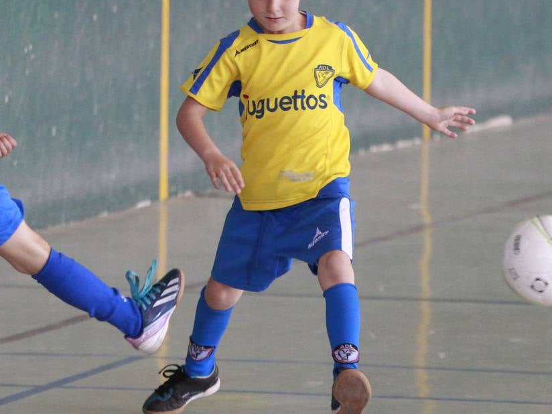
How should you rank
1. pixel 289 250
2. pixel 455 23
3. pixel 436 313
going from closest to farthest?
pixel 289 250, pixel 436 313, pixel 455 23

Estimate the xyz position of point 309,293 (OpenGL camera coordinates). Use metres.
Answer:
(0.13, -0.34, -13.55)

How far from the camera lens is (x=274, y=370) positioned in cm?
1075

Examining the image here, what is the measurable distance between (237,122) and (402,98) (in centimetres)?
1083

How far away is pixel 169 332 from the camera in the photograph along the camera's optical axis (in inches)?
473

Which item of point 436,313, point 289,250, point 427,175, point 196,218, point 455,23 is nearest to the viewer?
point 289,250

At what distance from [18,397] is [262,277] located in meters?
0.93

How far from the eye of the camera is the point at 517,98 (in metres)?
26.9

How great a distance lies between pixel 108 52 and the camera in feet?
59.0

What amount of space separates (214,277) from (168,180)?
9.41 metres

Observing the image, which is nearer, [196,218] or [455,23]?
[196,218]

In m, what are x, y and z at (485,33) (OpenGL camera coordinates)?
(1.59, 1.31, -26.06)

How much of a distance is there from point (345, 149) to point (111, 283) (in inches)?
179

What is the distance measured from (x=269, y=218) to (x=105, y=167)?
8470 millimetres

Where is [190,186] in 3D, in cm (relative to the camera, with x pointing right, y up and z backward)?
(-48, 12, -1948)

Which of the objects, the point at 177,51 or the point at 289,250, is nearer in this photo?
the point at 289,250

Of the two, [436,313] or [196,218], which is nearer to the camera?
[436,313]

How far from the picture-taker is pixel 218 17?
19.9m

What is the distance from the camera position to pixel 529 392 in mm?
10073

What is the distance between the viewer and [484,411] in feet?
31.5

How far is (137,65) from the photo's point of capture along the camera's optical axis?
18455mm

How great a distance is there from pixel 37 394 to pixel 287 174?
3.76 ft

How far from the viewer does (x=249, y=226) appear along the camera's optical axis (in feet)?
31.5
